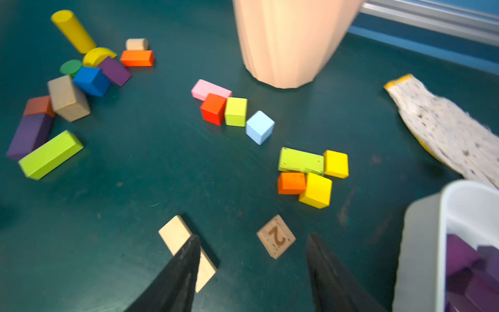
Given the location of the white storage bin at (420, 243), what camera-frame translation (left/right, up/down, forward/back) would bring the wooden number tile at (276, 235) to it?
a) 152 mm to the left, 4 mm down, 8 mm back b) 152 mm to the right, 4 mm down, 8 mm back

b

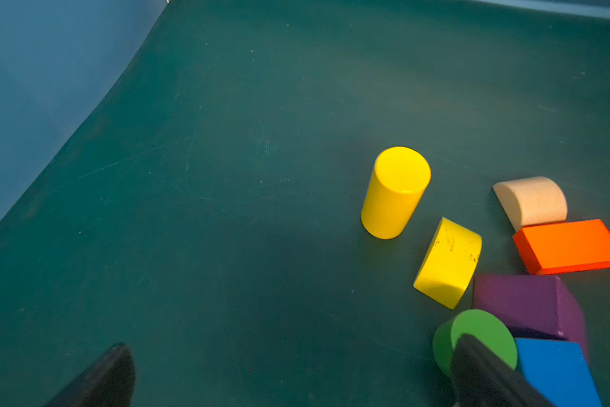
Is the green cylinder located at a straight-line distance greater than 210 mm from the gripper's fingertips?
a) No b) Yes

a

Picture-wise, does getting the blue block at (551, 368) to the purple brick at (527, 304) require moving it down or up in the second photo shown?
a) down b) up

b

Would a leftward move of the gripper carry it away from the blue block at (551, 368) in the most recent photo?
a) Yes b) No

a

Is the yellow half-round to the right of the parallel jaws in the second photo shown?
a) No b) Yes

b

